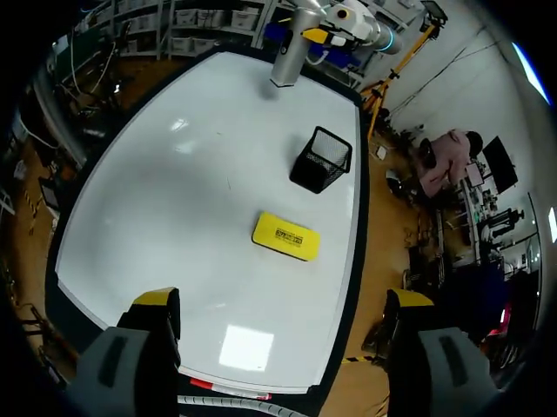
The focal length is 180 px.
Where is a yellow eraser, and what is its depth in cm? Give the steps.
Pixel: (275, 234)
Endpoints: (257, 226), (317, 249)
Apparent span = sqrt((317 - 257)^2 + (249 - 226)^2) = 64 px
True span: about 10.9 cm
Depth = focal length * true span / apparent span = 180 * 10.9 / 64 = 30.7 cm
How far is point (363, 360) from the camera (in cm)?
97.1
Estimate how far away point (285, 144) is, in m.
0.388
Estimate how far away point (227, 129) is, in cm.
35.6
